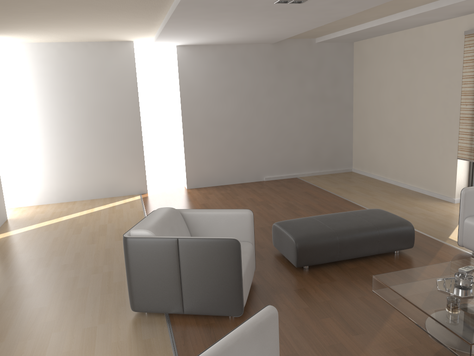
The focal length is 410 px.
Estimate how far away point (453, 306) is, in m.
2.473
